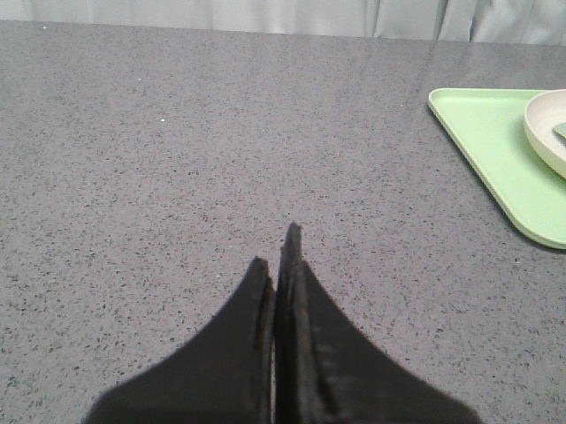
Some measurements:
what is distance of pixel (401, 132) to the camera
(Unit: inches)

Depth: 18.9 inches.

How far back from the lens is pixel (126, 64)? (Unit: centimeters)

Roughly 56.5 centimeters.

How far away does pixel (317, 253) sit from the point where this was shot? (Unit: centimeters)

About 33.1 centimeters.

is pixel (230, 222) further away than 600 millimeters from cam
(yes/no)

No

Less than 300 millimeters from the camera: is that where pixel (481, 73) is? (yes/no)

No

